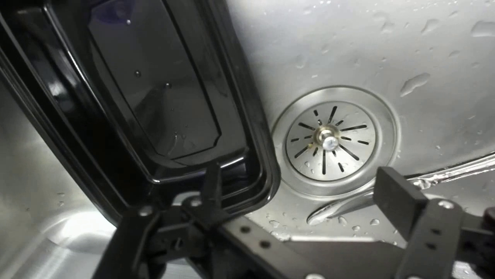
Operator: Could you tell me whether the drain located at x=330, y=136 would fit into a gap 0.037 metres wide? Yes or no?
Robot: No
